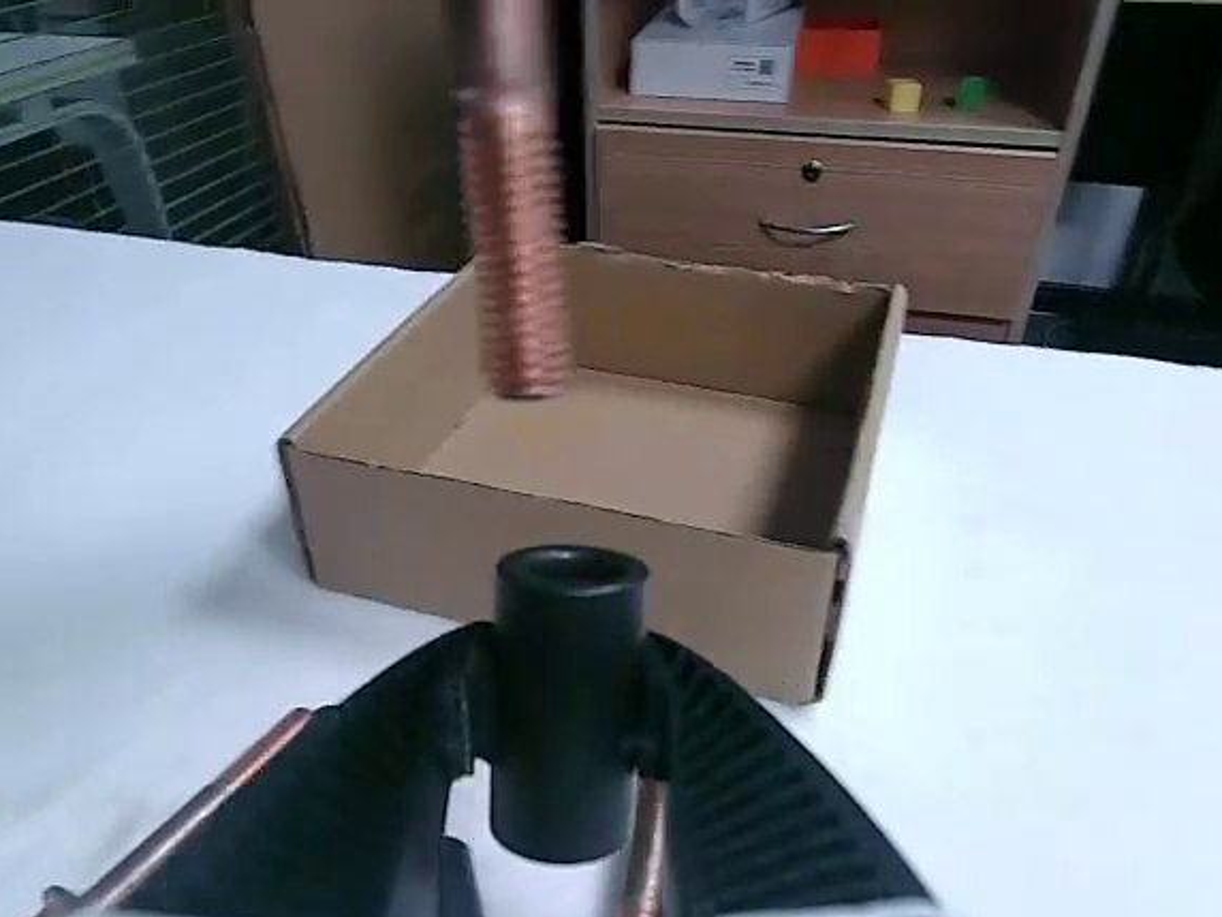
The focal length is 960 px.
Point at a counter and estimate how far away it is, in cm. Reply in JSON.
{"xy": [86, 426], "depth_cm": 36.7}
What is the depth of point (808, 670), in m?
0.245
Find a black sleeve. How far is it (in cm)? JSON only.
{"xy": [569, 719], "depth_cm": 12.5}
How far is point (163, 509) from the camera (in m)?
0.324
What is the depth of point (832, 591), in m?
0.229
